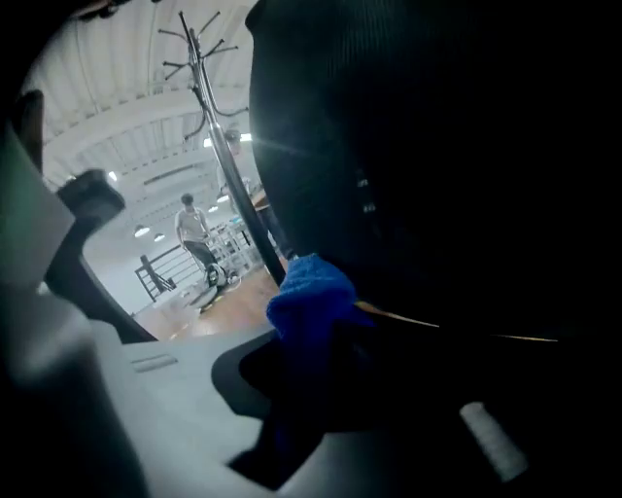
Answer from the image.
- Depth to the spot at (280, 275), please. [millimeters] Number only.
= 465
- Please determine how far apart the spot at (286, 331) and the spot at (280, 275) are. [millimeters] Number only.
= 397
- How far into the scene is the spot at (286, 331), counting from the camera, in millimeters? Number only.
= 79
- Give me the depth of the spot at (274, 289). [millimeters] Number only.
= 1344
